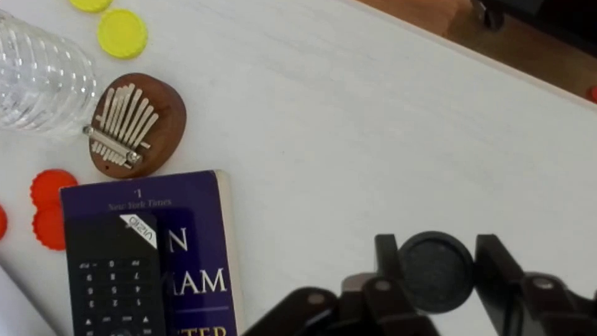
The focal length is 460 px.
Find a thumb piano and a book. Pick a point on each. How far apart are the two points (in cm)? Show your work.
Thumb piano: at (162, 124), depth ~ 28.7 cm
Book: at (205, 292), depth ~ 28.0 cm
Difference across the image ~ 10.8 cm
Depth difference = 28.7 - 28.0 = 0.7 cm
Distance = sqrt(difference across the image**2 + depth difference**2) = sqrt(10.8**2 + 0.7**2) = 10.8 cm
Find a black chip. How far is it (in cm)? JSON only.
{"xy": [434, 272], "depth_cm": 17.1}
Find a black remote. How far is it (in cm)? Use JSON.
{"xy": [113, 317], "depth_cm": 27.0}
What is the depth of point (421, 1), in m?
0.90
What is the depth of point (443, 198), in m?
0.29
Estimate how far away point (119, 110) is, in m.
0.28
